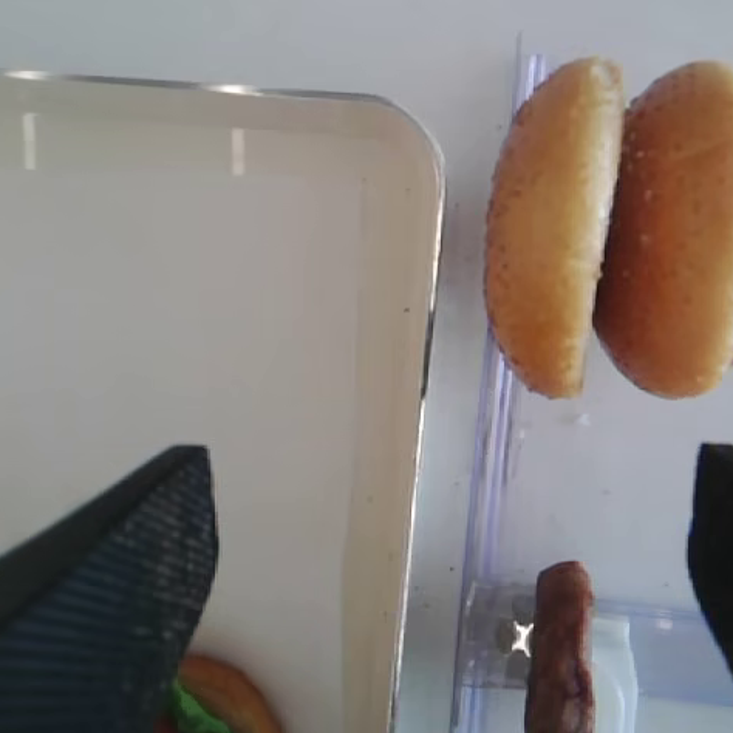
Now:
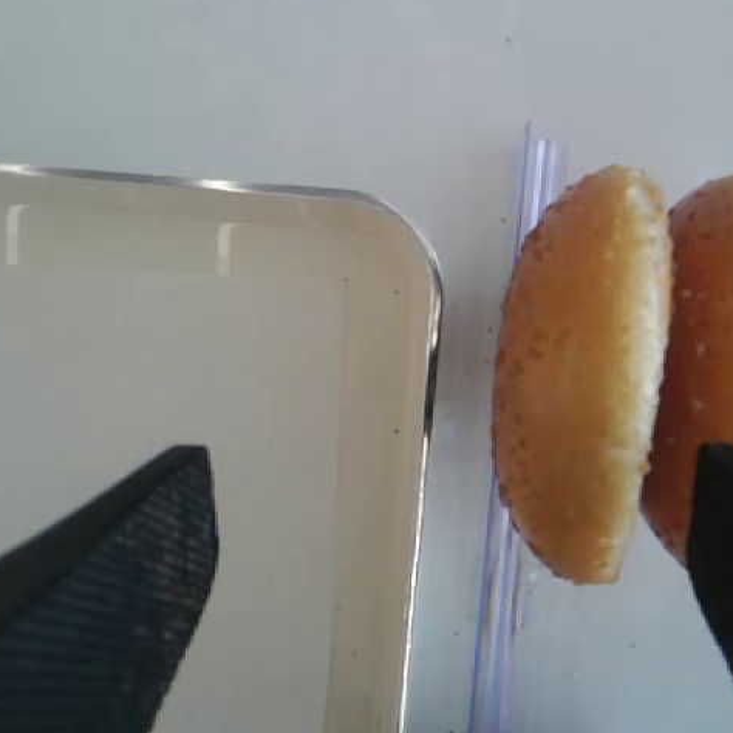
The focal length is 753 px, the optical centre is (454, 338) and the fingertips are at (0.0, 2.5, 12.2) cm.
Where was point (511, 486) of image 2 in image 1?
[497, 308]
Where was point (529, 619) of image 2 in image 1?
[518, 469]
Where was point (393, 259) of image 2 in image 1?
[404, 157]
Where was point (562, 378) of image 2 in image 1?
[535, 208]
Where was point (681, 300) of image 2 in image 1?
[635, 160]
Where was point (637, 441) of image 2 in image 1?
[592, 253]
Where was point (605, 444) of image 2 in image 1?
[567, 256]
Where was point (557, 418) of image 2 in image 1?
[531, 240]
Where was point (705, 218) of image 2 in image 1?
[658, 96]
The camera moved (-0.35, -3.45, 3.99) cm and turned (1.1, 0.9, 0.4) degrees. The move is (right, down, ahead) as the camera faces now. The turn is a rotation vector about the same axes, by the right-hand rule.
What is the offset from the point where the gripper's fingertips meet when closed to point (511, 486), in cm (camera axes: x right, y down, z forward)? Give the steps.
In image 1: (497, 308)
Lens distortion: small
Corrected for the turn = (497, 308) rotated by (-1.1, -0.9, -0.4) degrees = (485, 322)
Parallax in y = 322 - 486 = -164 px
Pixels from centre = 322 - 338 = -16 px
Depth = (focal length * move down - pixels from centre * move ahead) / parallax = (753 * (-3.45) - (-16) * 3.99) / (-164) = (-2597.85 - (-63.84)) / (-164) = -2534.01 / (-164) = 15.5 cm
Right of the camera = (x - centre x) * depth / focal length = (511 - 454) * 15.5 / 753 = 1.2 cm
Down from the camera = (y - centre y) * depth / focal length = (486 - 338) * 15.5 / 753 = 3.0 cm
Offset = (right, down, depth) - fingertips = (1.2, 3.0, 15.5) - (0.0, 2.5, 12.2) = (1.2, 0.5, 3.3) cm
If I closed now, would that point be between the fingertips? no
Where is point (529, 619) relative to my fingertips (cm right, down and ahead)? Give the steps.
In image 1: (518, 469)
Lens distortion: small
Corrected for the turn = (518, 469) rotated by (-1.1, -0.9, -0.4) degrees = (507, 483)
Parallax in y = 483 - 619 = -136 px
Pixels from centre = 483 - 338 = 145 px
Depth = (focal length * move down - pixels from centre * move ahead) / parallax = (753 * (-3.45) - 145 * 3.99) / (-136) = (-2597.85 - 578.55) / (-136) = -3176.4 / (-136) = 23.4 cm
Right of the camera = (x - centre x) * depth / focal length = (529 - 454) * 23.4 / 753 = 2.3 cm
Down from the camera = (y - centre y) * depth / focal length = (619 - 338) * 23.4 / 753 = 8.7 cm
Offset = (right, down, depth) - fingertips = (2.3, 8.7, 23.4) - (0.0, 2.5, 12.2) = (2.3, 6.2, 11.2) cm
If I closed now, would that point be between the fingertips? no
